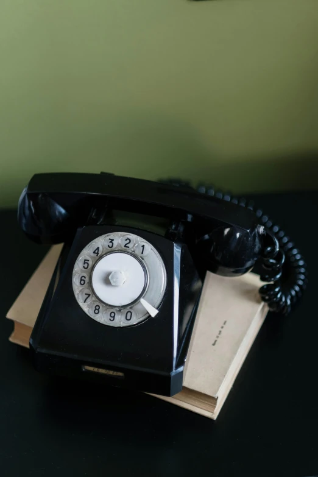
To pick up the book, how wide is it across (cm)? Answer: 11.8 centimeters
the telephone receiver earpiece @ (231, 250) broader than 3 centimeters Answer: yes
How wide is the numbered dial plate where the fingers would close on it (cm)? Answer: 7.5 centimeters
